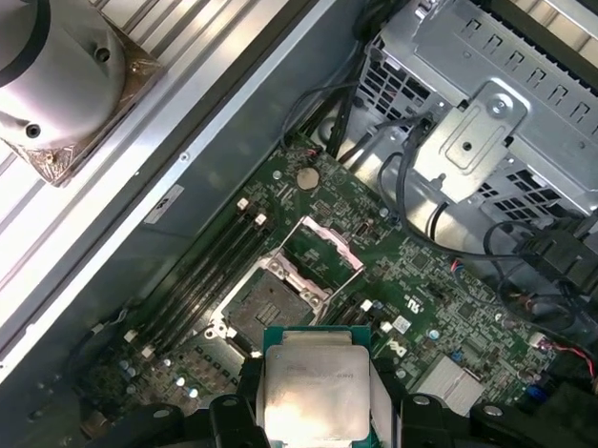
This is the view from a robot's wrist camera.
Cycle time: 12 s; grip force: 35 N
(1) Of the two, the chip at (312, 393) and the cpu cover at (336, 242), which one is farther back?
Solution: I'd go with the cpu cover.
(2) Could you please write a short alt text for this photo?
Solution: A gripper holds a processor above a green motherboard inside an open computer case.
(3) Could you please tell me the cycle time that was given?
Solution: The cycle time given is 12 s.
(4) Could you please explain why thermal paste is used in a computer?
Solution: Thermal paste fills tiny gaps between a processor and its cooler so that heat moves across more easily.
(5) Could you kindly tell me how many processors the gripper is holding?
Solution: The gripper is holding one processor.
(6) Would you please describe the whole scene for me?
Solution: The view looks down into an open metal computer case with a green circuit board, cables and a perforated metal bay. Black gripper fingers hold a silver and green part at the bottom of the view. A rounded grey object sits on a ridged metal surface at the upper left.
